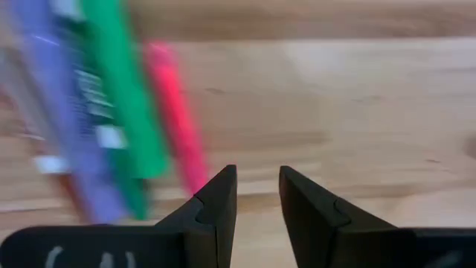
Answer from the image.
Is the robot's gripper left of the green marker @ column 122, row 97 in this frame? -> Nope.
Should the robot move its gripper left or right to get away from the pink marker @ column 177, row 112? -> Right.
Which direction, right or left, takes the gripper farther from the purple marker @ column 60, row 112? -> Right.
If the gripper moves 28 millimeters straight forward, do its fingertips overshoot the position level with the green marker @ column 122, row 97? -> Yep.
